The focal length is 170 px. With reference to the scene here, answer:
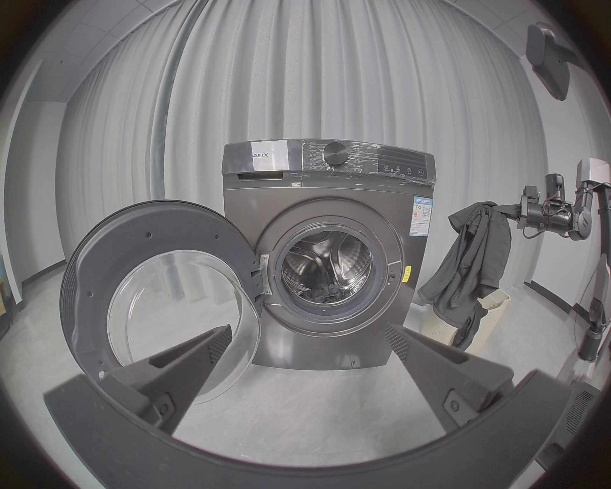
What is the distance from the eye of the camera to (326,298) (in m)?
0.597

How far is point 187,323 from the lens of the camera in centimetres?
79.3

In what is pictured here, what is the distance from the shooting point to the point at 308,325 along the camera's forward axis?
1.724 ft

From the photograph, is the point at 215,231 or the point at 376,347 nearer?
the point at 215,231

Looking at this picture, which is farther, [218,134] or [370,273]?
[218,134]

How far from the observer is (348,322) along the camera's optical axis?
0.519m

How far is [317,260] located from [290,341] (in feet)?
1.227

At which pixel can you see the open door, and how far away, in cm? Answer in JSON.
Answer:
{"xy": [159, 286], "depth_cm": 99.7}

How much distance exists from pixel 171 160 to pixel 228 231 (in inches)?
34.42

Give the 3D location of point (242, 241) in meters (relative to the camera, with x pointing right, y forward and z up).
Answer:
(-0.146, 0.367, 0.006)

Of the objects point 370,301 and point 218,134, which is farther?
point 218,134

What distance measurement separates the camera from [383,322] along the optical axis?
1.678ft

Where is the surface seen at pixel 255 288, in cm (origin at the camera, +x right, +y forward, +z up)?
(-13.5, 42.2, -11.9)

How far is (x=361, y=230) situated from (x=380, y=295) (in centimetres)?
22.7

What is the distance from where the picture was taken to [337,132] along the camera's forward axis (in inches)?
30.39

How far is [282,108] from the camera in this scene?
0.752 meters

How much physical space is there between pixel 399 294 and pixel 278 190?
0.481 m

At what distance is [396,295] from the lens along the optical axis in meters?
0.481
